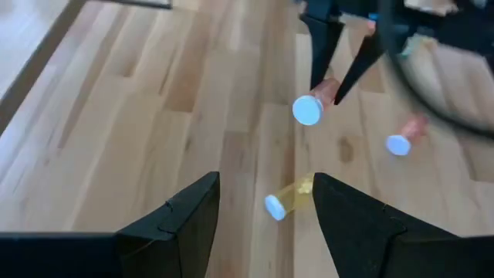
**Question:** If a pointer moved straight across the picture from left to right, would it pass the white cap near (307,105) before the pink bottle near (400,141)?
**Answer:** yes

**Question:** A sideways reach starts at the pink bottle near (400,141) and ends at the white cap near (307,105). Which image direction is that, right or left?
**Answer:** left

